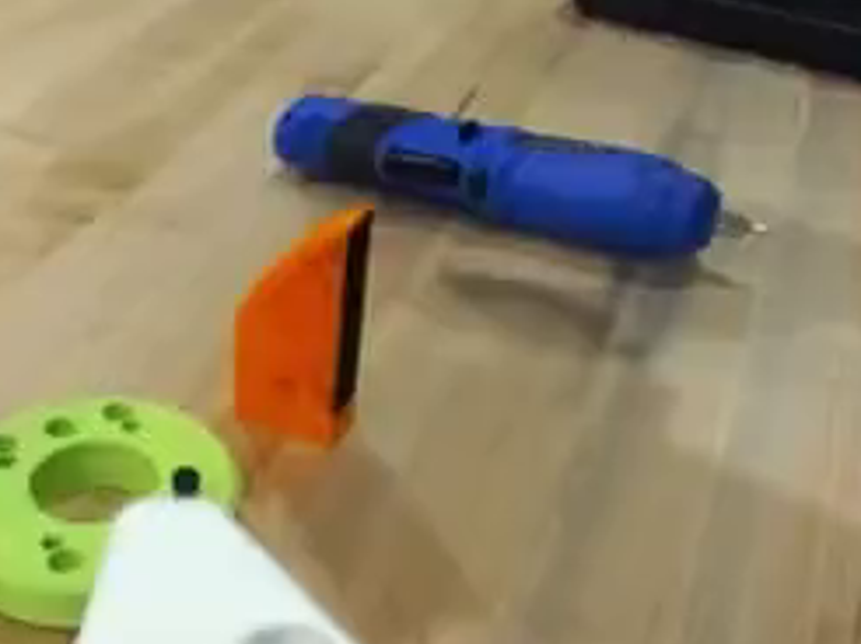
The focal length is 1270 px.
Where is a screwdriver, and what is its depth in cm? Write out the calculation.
Location: (610, 197)
Edges: (274, 131), (755, 228)
Size in pixels = sqrt((755 - 274)^2 + (228 - 131)^2) = 491 px
True size: about 23.3 cm
Depth = focal length * true size / size in pixels = 1270 * 23.3 / 491 = 60.3 cm
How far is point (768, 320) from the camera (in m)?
0.55
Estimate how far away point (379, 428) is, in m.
0.46
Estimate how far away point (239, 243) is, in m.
0.55
